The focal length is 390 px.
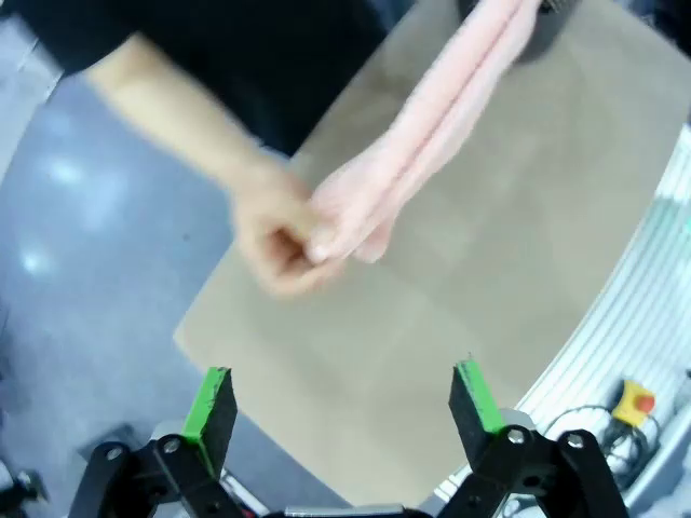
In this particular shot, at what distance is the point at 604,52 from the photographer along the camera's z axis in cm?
58.7

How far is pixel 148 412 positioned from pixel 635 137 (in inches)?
89.48

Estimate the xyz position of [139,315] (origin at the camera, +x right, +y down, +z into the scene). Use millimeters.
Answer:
(-1065, 262, 1834)

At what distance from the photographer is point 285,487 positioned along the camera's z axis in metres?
1.652

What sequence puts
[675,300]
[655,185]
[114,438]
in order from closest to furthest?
[655,185] → [675,300] → [114,438]

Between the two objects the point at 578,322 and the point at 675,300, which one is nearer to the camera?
the point at 578,322

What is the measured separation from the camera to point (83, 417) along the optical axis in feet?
6.322

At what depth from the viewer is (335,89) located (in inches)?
27.44

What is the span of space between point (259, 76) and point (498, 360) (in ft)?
2.015

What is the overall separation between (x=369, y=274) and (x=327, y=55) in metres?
0.393

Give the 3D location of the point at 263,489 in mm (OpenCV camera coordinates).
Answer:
(-397, 1100, 1677)

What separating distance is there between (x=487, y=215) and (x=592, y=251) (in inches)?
8.00

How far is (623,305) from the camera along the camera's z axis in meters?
0.690

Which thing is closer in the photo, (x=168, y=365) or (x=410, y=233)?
(x=410, y=233)

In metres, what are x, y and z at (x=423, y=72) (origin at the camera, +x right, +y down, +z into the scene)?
(0.150, -0.366, 0.673)

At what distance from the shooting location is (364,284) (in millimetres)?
681

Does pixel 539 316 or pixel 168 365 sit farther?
pixel 168 365

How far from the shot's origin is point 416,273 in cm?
66.1

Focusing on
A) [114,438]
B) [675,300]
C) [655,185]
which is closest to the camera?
[655,185]

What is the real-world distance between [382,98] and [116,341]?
192.0 cm

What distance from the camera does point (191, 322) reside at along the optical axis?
2.491ft

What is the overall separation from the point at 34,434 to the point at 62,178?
1901 mm

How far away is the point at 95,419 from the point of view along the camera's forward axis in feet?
6.241
